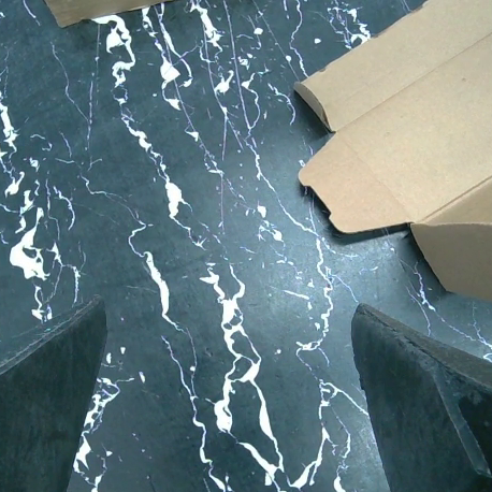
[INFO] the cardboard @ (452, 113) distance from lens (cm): 30.5
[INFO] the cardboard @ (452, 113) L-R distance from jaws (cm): right: 16.2
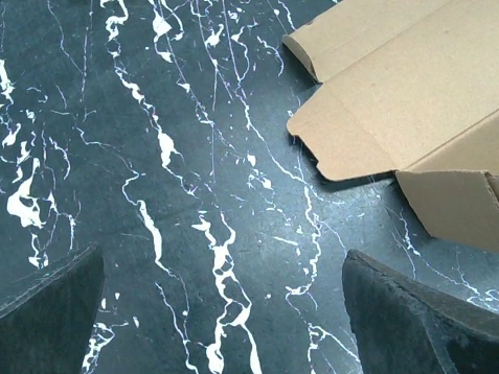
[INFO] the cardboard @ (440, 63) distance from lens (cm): 30.6
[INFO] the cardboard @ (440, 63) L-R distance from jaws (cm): right: 16.3
